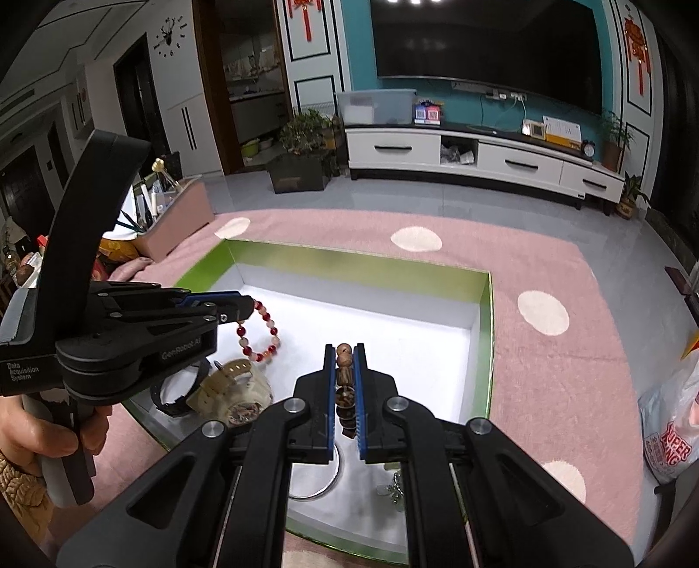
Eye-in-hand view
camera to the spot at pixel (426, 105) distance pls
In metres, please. 1.4
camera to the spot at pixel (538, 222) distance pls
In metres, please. 1.2
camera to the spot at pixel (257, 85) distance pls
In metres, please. 3.1
